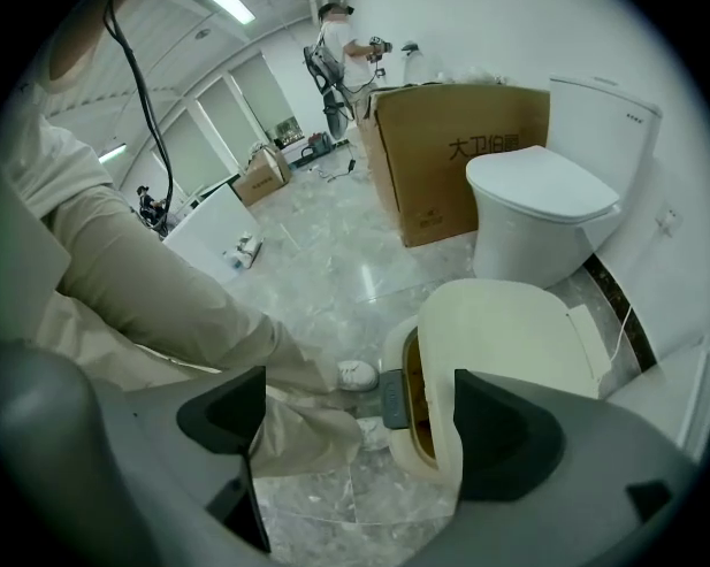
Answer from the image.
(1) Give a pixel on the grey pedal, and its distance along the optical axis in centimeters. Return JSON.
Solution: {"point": [394, 399], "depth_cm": 17.1}
